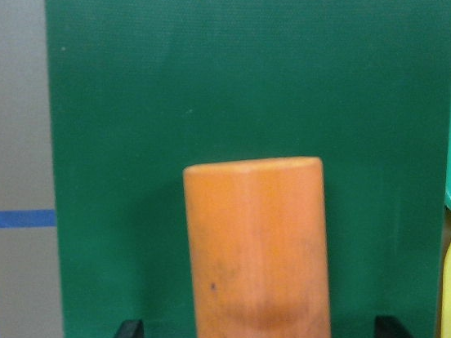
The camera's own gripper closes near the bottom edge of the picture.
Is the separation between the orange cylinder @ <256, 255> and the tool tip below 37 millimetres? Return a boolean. false
